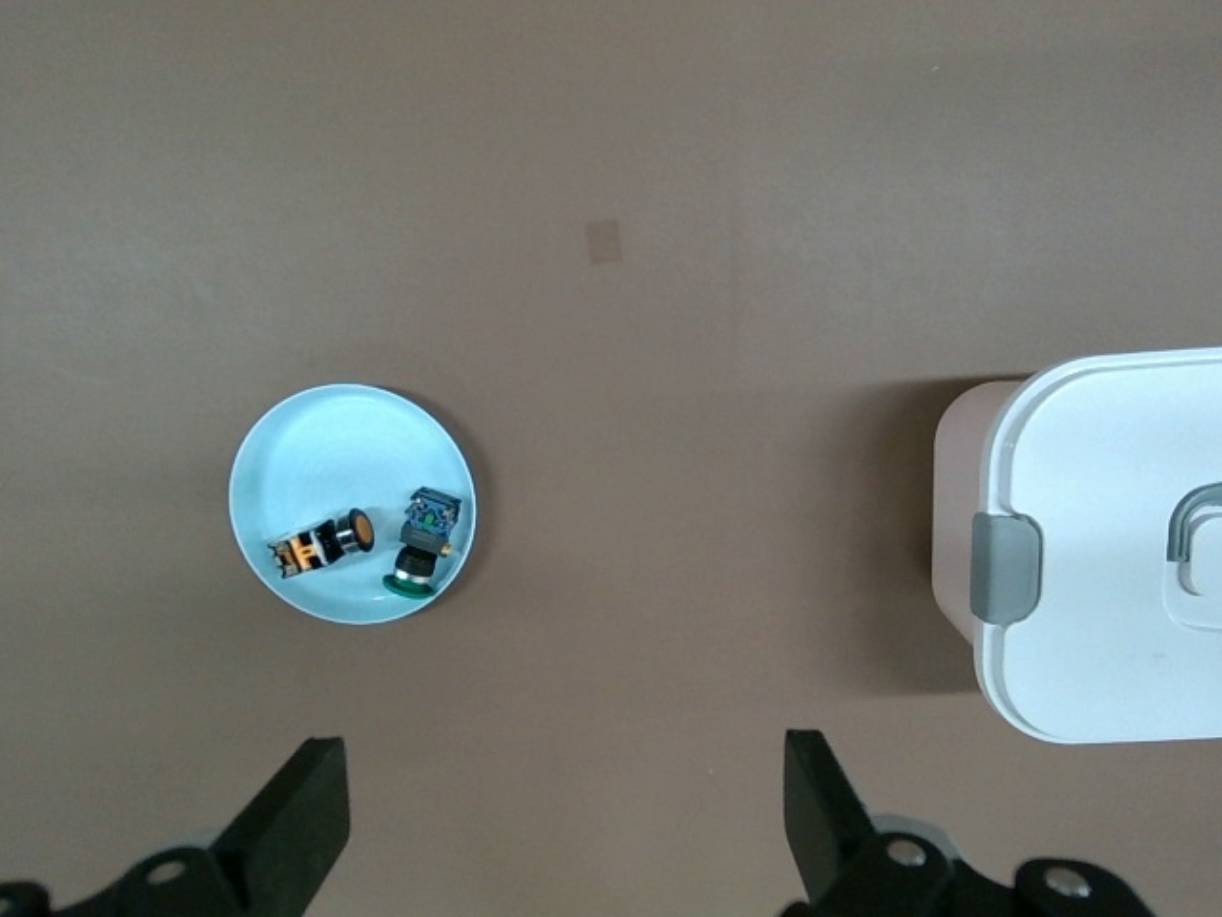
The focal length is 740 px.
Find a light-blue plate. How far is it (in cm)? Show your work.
Location: (325, 459)
Edge pixels: (230, 504), (476, 504)
Size in the image = 476 - 230 = 246 px
Actual size ≈ 18.8 cm
Depth = focal length * actual size / size in the image = 740 * 18.8 / 246 = 56.6 cm
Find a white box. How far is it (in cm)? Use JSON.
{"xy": [1127, 554], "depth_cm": 41.9}
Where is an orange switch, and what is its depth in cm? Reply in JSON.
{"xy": [319, 547], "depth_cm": 54.5}
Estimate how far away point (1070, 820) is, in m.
0.62
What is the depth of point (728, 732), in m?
0.60
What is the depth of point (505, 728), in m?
0.60
